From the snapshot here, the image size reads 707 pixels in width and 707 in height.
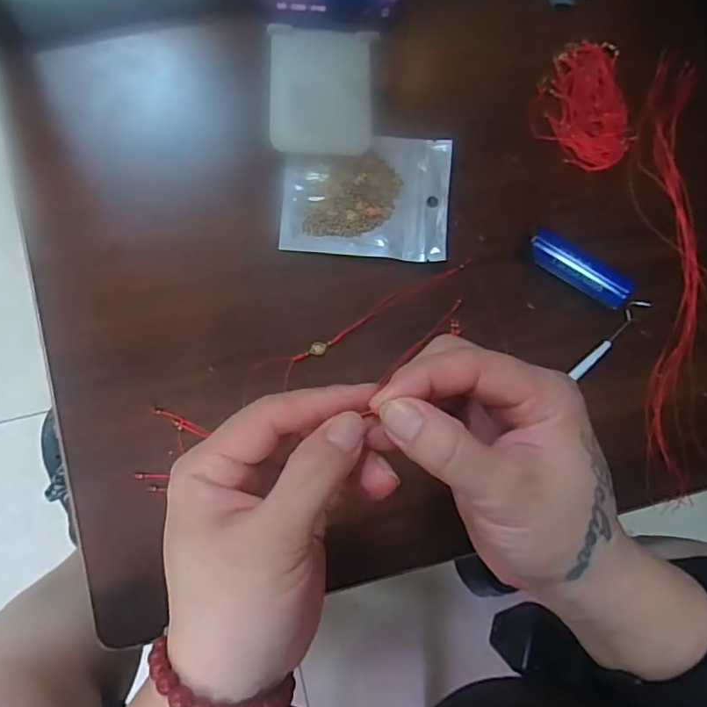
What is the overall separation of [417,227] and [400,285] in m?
0.04

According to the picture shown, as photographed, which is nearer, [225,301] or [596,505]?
[596,505]

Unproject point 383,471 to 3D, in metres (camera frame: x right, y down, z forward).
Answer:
(0.012, 0.046, 0.219)

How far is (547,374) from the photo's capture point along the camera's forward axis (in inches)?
9.02

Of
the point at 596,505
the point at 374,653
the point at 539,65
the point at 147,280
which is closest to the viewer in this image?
the point at 596,505

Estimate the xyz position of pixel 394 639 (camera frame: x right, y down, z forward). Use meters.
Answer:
(0.054, 0.381, 0.738)

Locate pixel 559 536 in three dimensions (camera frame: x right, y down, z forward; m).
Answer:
(0.078, 0.069, 0.213)

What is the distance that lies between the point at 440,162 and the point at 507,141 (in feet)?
0.18

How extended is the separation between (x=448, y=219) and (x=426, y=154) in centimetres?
4.5

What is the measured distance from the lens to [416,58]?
0.38m

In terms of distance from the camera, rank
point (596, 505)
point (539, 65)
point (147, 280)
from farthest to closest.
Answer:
point (539, 65) → point (147, 280) → point (596, 505)

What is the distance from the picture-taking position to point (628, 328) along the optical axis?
1.216 ft

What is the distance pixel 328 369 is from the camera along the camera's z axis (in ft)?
1.15

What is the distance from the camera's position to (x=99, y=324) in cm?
33.3

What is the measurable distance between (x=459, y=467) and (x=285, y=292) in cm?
18.7

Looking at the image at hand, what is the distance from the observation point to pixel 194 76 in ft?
1.19

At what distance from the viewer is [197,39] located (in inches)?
14.33

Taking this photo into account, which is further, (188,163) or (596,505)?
(188,163)

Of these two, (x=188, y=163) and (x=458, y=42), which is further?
(x=458, y=42)

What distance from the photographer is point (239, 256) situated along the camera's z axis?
35.2 cm

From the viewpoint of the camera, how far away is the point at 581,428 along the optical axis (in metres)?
0.22

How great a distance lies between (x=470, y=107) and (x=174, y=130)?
19.9 cm

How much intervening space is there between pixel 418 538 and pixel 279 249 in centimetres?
20.3
